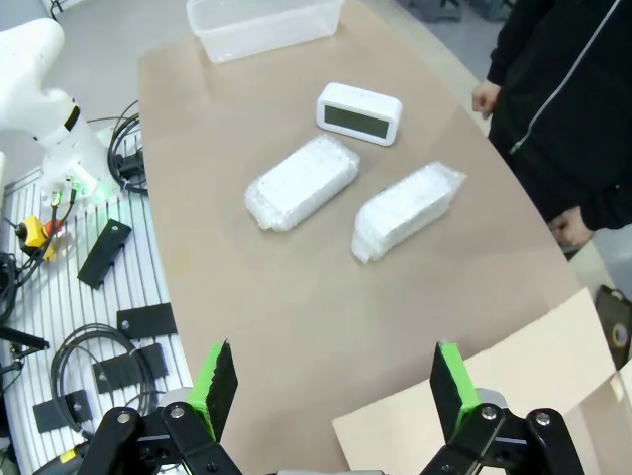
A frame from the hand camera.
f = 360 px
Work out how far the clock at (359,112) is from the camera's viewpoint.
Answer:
54.9cm
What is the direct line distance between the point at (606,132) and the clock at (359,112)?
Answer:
42.6cm
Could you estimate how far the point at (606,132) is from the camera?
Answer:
44.8cm
